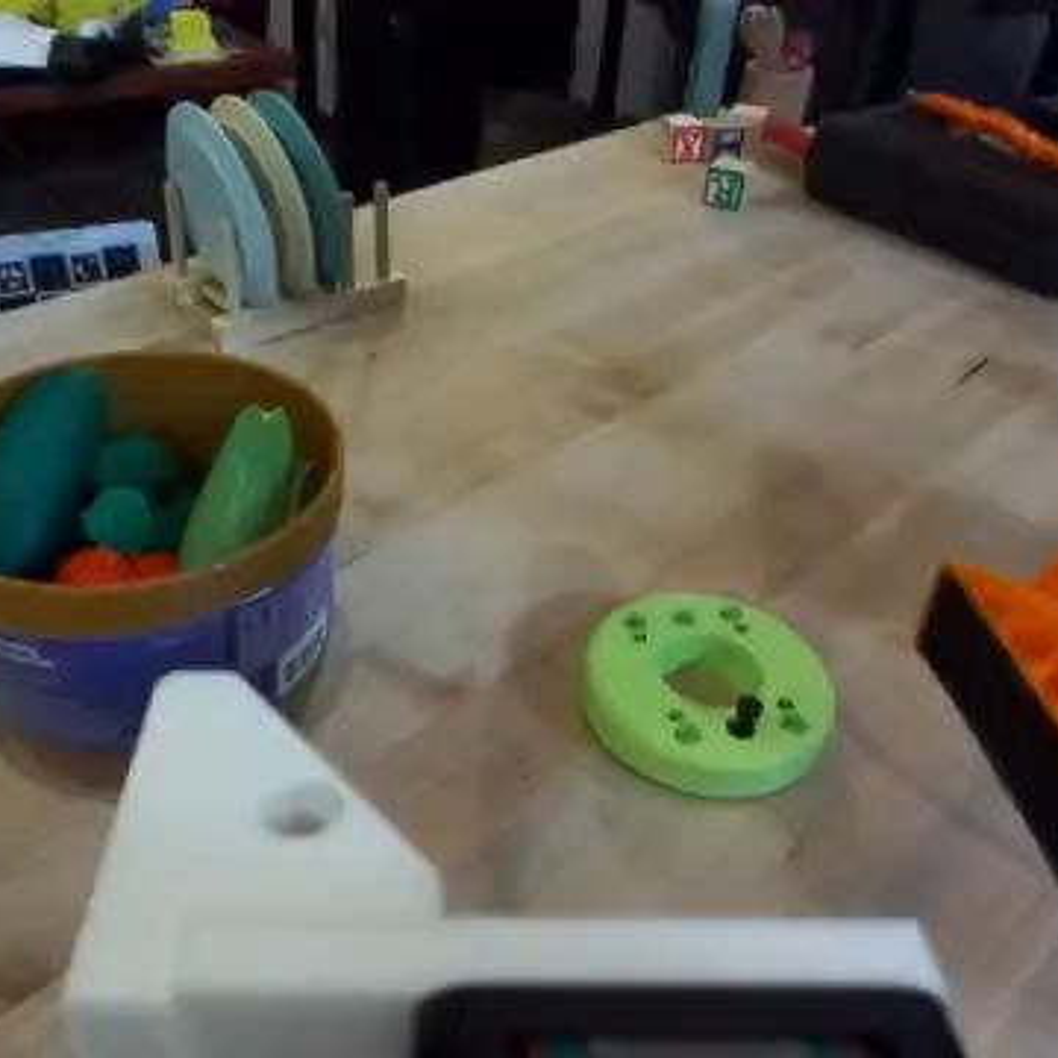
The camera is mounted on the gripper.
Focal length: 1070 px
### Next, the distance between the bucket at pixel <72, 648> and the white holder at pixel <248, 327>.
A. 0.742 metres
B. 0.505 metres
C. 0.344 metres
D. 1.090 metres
C.

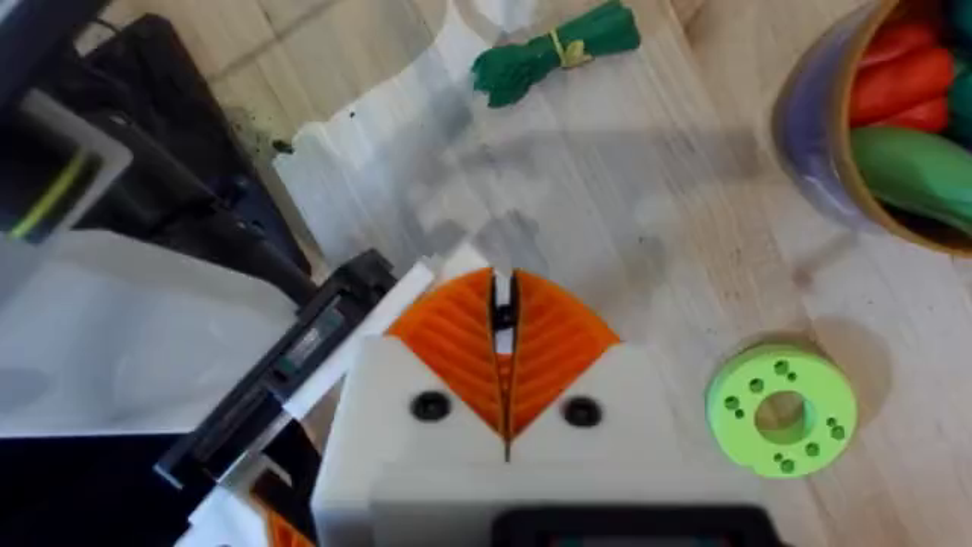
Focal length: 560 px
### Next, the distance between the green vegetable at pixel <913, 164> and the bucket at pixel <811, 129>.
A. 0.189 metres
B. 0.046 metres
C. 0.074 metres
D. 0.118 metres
B.

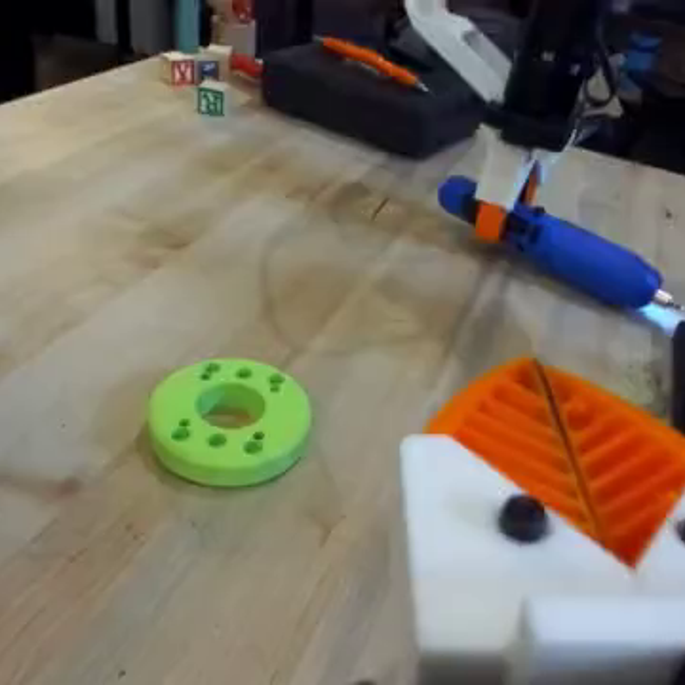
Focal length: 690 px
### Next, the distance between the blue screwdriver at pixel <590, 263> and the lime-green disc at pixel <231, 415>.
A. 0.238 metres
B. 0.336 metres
B.

